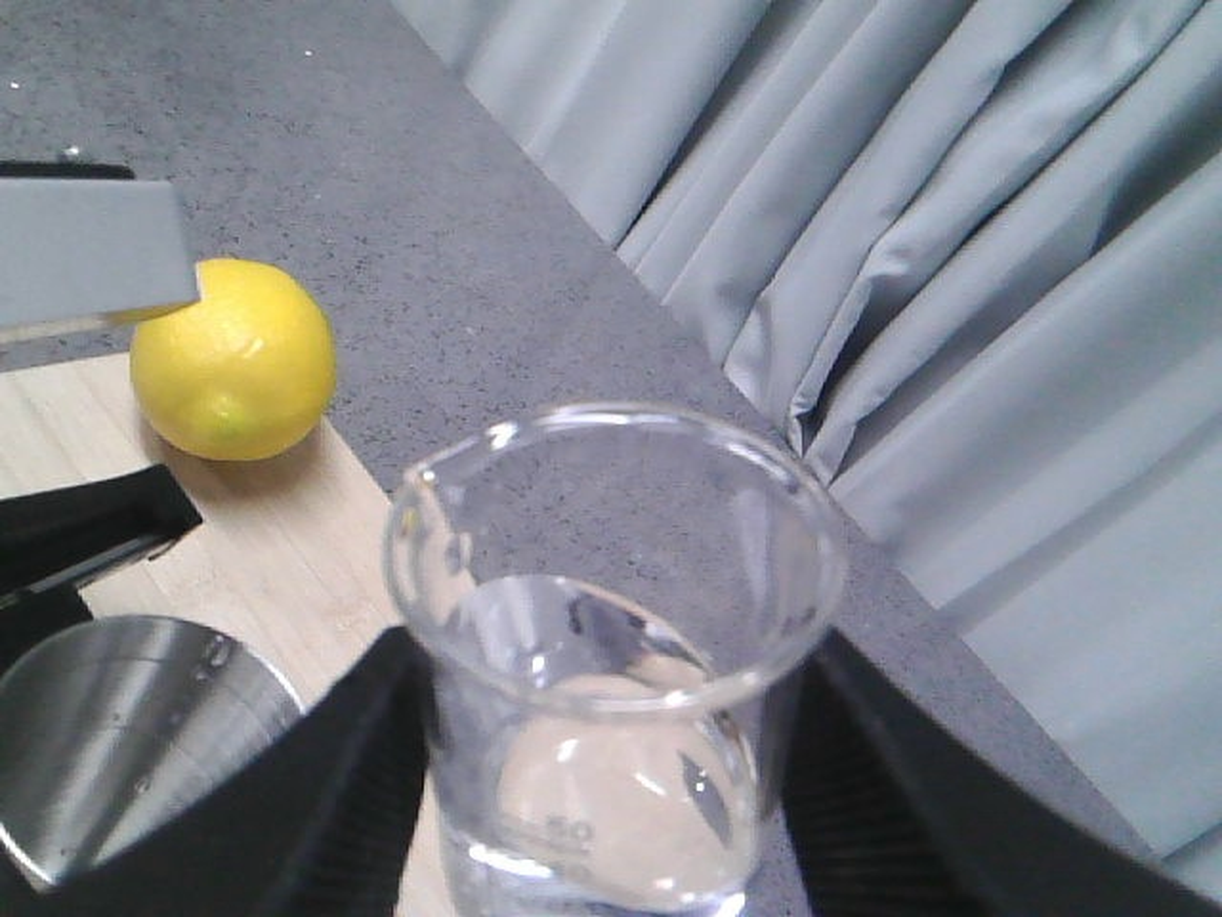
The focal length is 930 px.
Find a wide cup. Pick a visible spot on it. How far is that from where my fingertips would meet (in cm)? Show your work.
Where the fingertips would meet: pixel (623, 692), depth ≈ 11.7 cm
Wide cup: pixel (617, 574), depth ≈ 12.7 cm
Ahead = object depth - fingertip depth = 12.7 - 11.7 = 1.0 cm
Right of the fingertips ≈ -0.1 cm
Down from the fingertips ≈ -1.3 cm
Straight-line distance = √(ahead² + right² + down²) = √(1.0² + (-0.1)² + (-1.3)²) = 1.6 cm
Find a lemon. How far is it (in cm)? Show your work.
Position in the image: (231, 371)
Edges: (165, 437), (308, 294)
Apparent size = √((308 - 165)² + (437 - 294)²) = 202 px
True size ≈ 6.6 cm
Distance from the camera = focal length × true size / apparent size = 930 × 6.6 / 202 = 30.4 cm
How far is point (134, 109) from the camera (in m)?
0.480
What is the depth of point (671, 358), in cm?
62.7
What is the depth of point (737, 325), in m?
0.660
